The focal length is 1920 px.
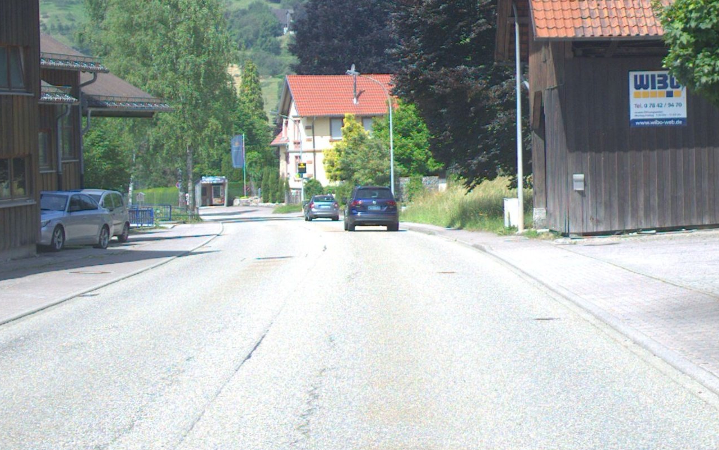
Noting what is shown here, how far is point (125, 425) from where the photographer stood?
1241 centimetres

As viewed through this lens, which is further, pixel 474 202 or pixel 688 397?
pixel 474 202

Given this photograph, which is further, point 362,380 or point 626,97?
point 626,97

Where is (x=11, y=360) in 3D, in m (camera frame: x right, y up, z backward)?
(-3.29, -1.27, -18.23)

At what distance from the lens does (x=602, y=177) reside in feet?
144

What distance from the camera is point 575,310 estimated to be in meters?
23.3

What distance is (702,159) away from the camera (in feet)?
144

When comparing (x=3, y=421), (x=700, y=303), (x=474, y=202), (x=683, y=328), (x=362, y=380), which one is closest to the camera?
(x=3, y=421)

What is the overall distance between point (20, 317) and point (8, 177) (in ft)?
57.5

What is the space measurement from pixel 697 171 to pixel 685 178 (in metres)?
0.31

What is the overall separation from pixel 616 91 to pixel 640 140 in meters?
1.25

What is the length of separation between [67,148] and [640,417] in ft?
133

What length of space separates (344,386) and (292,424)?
8.00ft

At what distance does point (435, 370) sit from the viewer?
15.7 metres

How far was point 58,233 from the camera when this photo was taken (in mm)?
43865

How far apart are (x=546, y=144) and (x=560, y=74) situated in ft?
29.1

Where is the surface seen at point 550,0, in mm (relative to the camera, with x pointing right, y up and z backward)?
(4298, 5013, -43131)

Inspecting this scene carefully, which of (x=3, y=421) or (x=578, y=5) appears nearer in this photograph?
(x=3, y=421)

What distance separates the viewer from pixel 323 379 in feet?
49.5

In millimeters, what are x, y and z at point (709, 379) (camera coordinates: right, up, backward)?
(2742, -1197, -15015)

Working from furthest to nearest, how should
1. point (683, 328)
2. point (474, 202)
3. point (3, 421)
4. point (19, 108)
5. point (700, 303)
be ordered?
point (474, 202)
point (19, 108)
point (700, 303)
point (683, 328)
point (3, 421)

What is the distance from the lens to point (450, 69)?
5868 cm

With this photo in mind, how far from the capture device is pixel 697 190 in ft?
144
